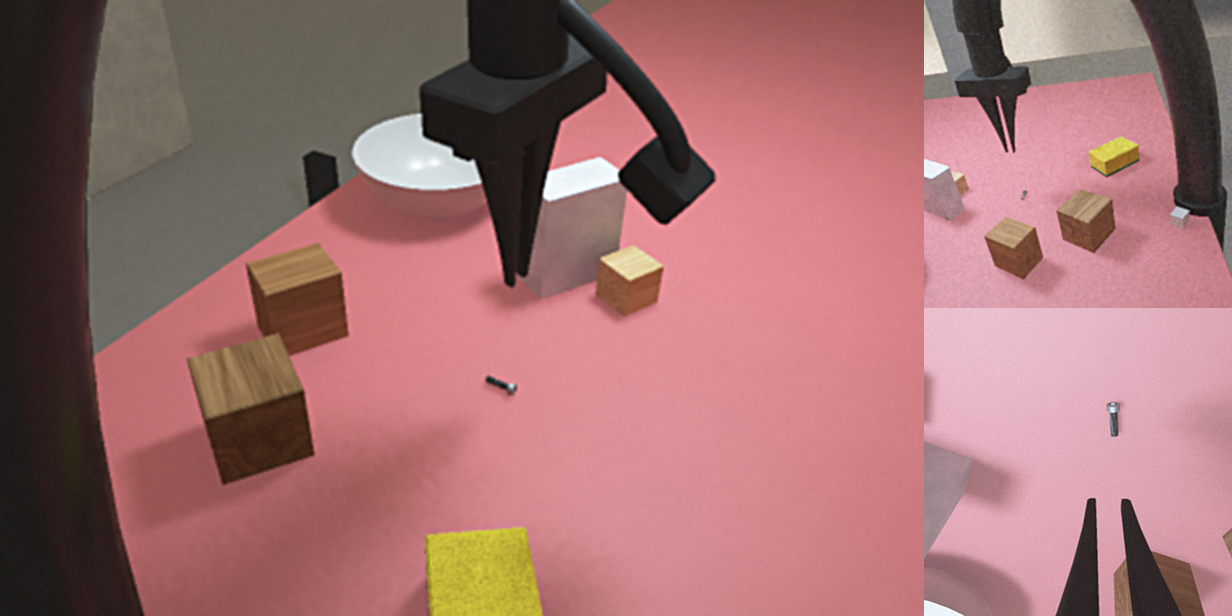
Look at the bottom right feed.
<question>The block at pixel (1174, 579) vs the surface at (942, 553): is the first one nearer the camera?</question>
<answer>Yes</answer>
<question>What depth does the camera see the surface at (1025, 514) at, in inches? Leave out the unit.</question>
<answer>10.8</answer>
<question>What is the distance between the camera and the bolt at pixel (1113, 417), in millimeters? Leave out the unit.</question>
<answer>207</answer>
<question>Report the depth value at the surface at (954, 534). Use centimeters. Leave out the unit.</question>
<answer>29.6</answer>
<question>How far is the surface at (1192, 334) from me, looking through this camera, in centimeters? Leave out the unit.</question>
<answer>18.1</answer>
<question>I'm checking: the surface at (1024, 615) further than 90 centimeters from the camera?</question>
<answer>No</answer>
